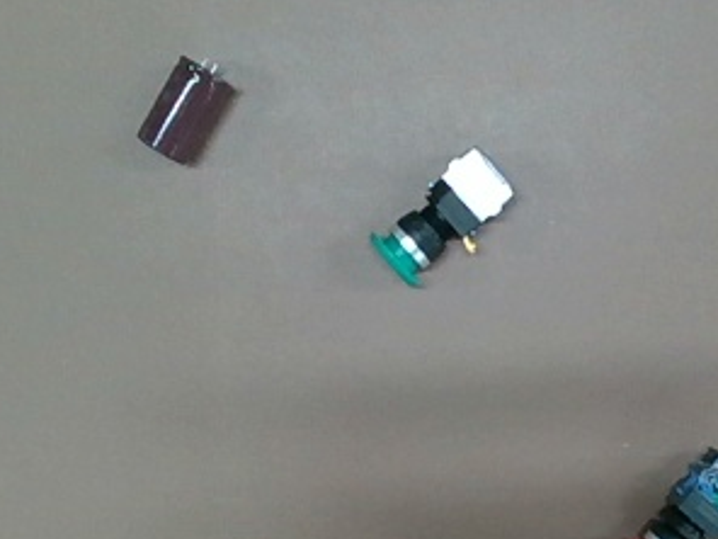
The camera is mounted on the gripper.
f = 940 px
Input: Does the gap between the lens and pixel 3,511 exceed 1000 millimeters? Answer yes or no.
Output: no
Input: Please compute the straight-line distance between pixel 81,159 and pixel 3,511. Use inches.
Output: About 8.4 inches, straight-line.
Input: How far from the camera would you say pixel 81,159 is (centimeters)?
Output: Pixel 81,159 sits about 55.9 centimeters away.
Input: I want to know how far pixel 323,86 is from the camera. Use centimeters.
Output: The camera is 54.0 centimeters from pixel 323,86.
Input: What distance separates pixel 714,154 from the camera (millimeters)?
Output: It's roughly 514 millimeters from the lens.
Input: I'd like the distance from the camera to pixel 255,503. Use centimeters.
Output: About 55.5 centimeters from the camera.
